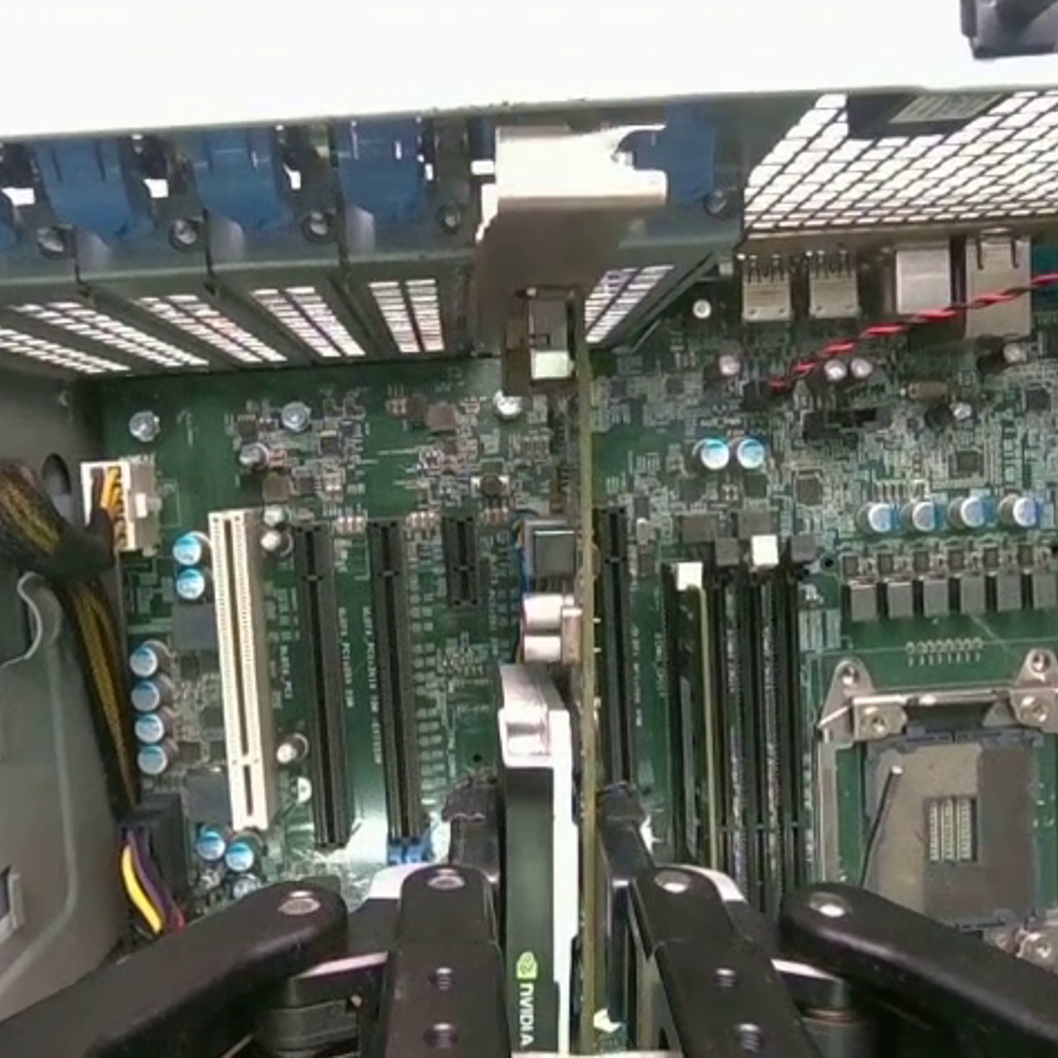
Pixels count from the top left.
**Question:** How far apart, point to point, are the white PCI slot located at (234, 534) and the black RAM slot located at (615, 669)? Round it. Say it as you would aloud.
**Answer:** eleven centimetres

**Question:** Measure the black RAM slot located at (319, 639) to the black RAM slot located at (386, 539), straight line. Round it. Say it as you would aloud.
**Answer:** three centimetres

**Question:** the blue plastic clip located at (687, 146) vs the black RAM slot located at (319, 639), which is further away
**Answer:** the black RAM slot

